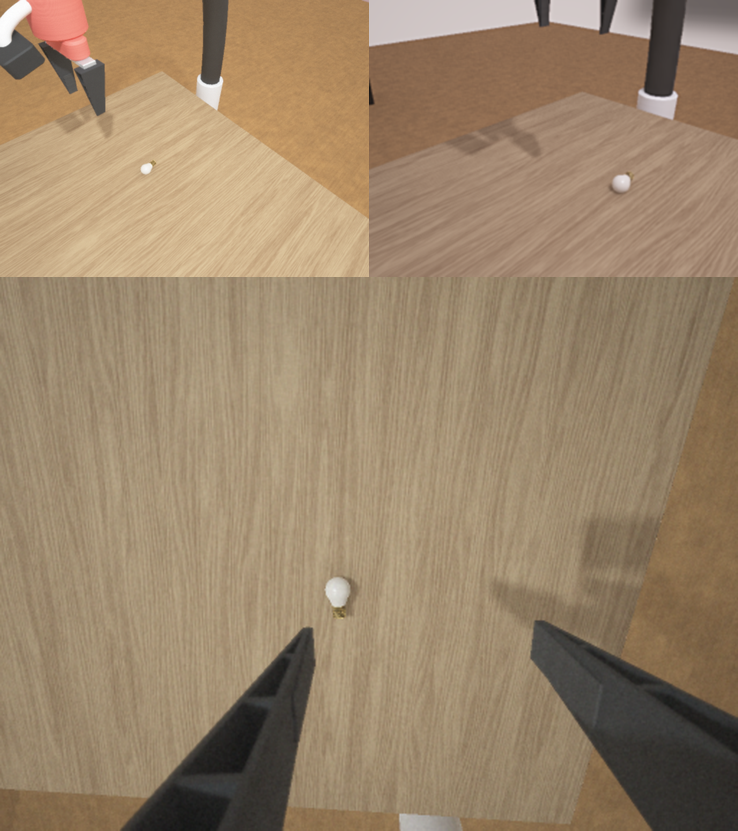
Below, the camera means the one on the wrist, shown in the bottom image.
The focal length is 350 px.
[INFO] the point at (82, 521) depth estimate: 0.35m
[INFO] the point at (374, 476) camera range: 0.34m
[INFO] the point at (322, 740) ↔ the bulb at (338, 596) distance: 0.20m
[INFO] Distance (the point at (278, 583), the point at (82, 521)): 0.20m
[INFO] est. distance the point at (374, 476) to the point at (341, 574): 0.11m
[INFO] the bulb at (338, 596) z-depth: 0.35m
[INFO] the point at (322, 740) depth from viewpoint: 0.42m
[INFO] the point at (264, 619) observed depth: 0.38m
